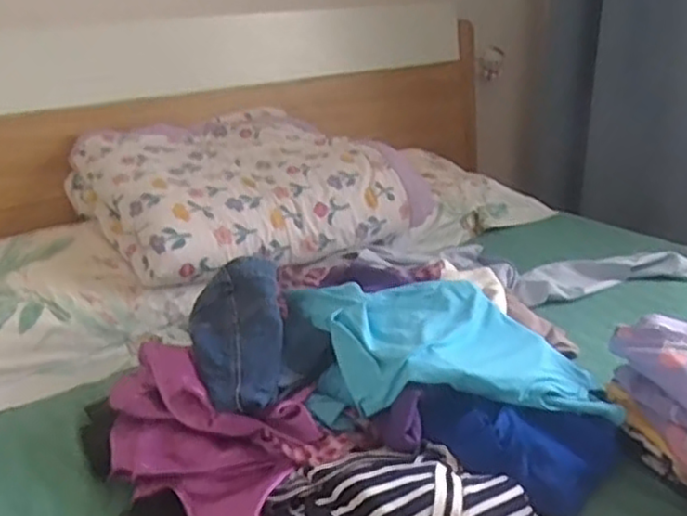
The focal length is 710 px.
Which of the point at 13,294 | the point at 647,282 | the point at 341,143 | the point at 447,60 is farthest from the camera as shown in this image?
the point at 447,60

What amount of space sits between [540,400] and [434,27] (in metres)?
1.37

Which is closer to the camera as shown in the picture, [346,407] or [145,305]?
[346,407]

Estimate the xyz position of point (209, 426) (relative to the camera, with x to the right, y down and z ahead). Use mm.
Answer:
(-146, 183, 766)

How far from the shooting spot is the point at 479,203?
4.944ft

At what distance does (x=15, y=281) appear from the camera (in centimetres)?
109.1

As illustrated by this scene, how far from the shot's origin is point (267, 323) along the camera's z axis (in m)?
0.87

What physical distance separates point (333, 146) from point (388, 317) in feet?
1.95

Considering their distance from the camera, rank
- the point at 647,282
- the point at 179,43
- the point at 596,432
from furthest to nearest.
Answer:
1. the point at 179,43
2. the point at 647,282
3. the point at 596,432

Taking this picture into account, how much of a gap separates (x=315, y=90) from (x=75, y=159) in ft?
2.17

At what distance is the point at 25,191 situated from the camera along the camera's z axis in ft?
4.26

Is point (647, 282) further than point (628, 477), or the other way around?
point (647, 282)

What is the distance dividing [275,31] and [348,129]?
311mm

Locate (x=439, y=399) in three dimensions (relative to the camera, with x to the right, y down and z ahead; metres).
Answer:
(0.099, 0.146, 0.729)

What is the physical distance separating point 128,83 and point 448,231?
865mm

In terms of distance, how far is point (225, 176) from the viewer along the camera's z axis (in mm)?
1227

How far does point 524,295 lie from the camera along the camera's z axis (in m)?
1.15

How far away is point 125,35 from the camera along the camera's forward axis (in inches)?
65.43

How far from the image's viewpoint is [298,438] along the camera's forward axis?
0.74 metres

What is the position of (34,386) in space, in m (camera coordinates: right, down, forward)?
(-0.442, 0.184, 1.010)

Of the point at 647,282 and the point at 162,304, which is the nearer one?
the point at 162,304

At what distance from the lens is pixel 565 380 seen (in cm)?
77.6

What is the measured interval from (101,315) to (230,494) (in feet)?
1.44
